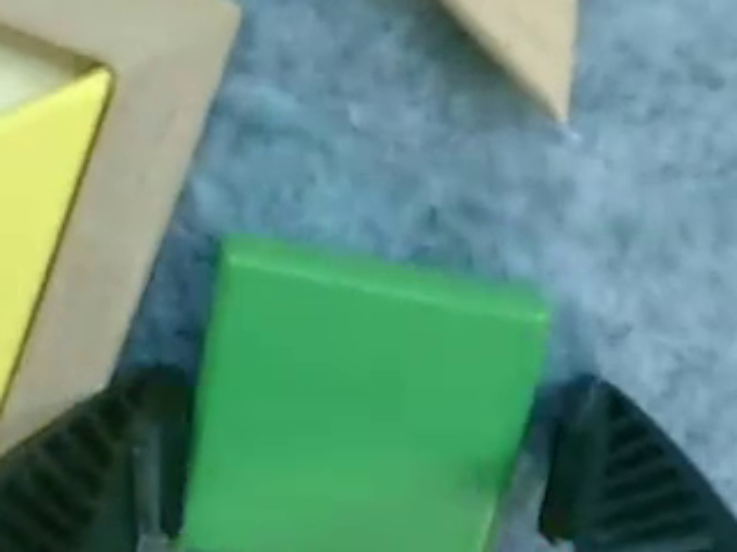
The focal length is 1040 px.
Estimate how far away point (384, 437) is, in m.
0.109
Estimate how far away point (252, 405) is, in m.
0.108
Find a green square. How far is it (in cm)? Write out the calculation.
Location: (368, 386)
Edge pixels: (199, 390), (515, 447)
Apparent span = √((515 - 199)² + (447 - 390)²) = 321 px
Actual span ≈ 3.3 cm
Depth = focal length · actual span / apparent span = 1040 · 3.3 / 321 = 10.7 cm
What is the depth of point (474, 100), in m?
0.109
